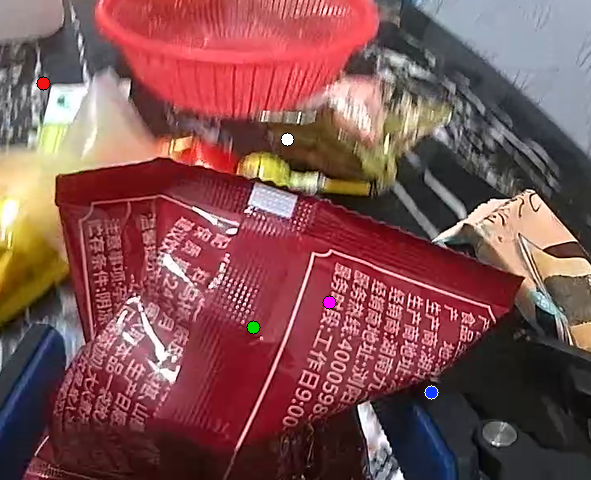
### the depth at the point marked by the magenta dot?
8.9 centimetres

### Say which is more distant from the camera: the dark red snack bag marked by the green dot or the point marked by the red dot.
The point marked by the red dot

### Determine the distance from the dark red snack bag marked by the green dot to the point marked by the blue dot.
3.9 centimetres

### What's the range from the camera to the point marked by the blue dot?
9.4 centimetres

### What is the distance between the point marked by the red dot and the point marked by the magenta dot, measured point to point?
30.0 centimetres

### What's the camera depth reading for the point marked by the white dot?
26.4 centimetres

